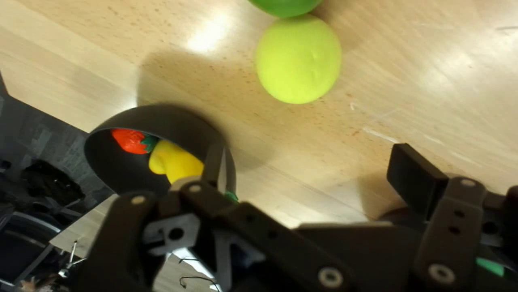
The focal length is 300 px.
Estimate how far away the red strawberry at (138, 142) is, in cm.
31.4
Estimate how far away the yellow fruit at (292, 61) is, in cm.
20.6
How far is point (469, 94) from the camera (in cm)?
21.5
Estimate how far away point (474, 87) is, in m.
0.21
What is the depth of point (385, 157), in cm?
27.8
